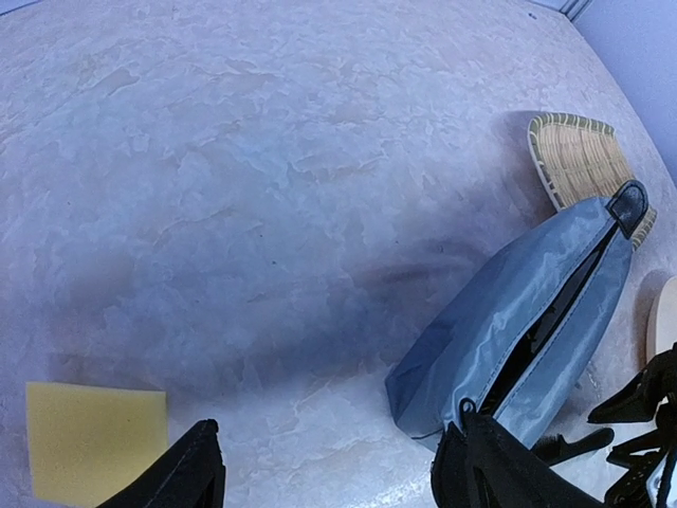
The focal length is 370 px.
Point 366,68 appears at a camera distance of 32.8 cm.
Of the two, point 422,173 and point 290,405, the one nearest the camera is point 290,405.
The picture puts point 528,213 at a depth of 31.8 cm.
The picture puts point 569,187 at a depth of 34.0 cm.
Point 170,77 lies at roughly 27.3 cm from the camera.
